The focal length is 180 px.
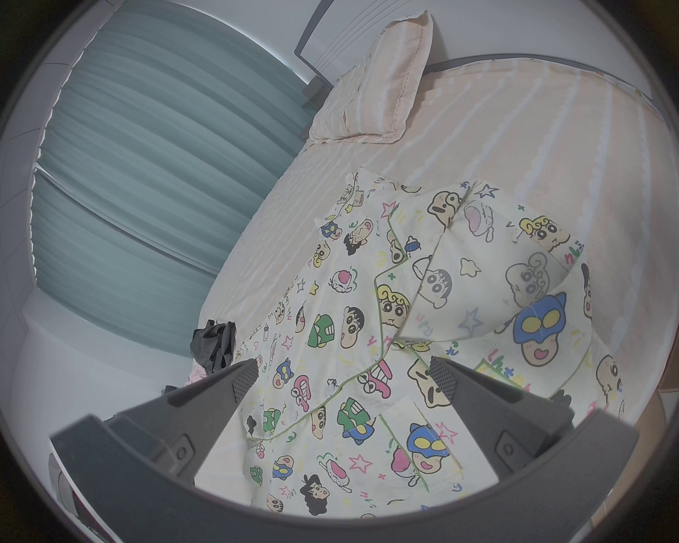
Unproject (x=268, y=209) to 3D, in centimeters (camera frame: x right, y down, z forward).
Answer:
(-35.9, -31.6, 86.7)

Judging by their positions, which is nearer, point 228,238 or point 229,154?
point 229,154

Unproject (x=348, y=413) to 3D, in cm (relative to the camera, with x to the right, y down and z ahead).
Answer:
(1.1, 16.2, 17.7)

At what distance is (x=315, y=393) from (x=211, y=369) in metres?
0.528

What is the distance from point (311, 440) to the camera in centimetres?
19.2

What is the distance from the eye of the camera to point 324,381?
0.712 ft

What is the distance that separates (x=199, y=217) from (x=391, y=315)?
5.313ft

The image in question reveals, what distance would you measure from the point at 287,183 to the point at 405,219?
2.574 feet

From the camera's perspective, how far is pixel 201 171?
3.410ft

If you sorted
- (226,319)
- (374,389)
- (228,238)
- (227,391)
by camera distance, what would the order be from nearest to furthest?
1. (227,391)
2. (374,389)
3. (226,319)
4. (228,238)

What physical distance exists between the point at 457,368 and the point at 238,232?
1.650m

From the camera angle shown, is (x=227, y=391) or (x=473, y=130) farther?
(x=473, y=130)

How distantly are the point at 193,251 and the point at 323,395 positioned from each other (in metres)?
1.680

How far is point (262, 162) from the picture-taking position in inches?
47.31

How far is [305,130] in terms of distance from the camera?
3.815 feet

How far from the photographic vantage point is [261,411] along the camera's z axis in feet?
0.904

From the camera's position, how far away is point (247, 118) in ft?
3.222

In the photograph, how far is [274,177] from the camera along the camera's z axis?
4.257 feet

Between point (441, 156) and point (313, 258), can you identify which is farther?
point (313, 258)

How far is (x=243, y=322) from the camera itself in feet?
1.637

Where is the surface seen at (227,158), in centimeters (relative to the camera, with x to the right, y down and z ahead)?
(-81.6, -82.3, 107.7)

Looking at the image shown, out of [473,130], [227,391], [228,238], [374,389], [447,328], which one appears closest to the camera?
[227,391]

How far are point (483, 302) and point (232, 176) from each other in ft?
5.132
